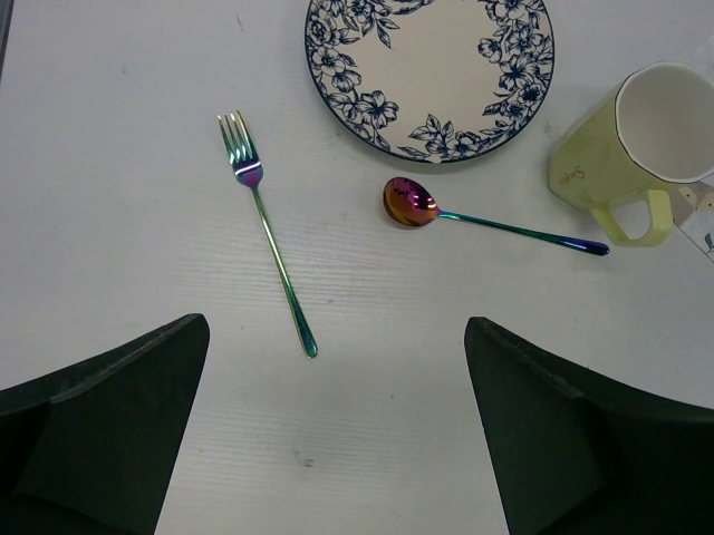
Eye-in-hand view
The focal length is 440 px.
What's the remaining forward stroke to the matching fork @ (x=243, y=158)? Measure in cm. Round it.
22
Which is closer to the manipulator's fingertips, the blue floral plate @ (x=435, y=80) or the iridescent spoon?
iridescent spoon
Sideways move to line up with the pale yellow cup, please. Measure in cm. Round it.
21 to the right
